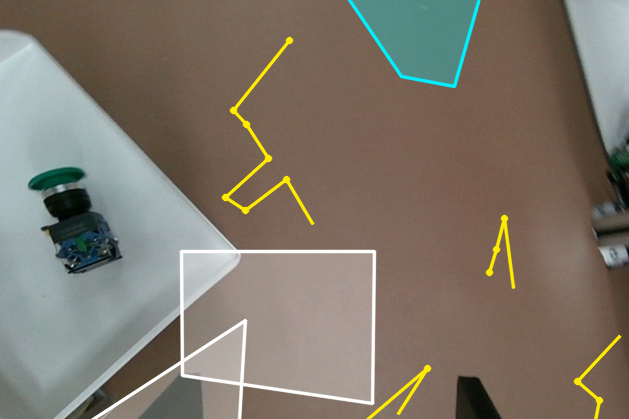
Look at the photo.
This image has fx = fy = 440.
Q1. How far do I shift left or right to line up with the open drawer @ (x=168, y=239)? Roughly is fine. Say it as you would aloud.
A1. Left: fifteen centimetres.

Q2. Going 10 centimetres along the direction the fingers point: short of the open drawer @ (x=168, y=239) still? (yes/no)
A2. Yes.

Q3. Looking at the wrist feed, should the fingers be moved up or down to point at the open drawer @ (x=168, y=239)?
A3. Up.

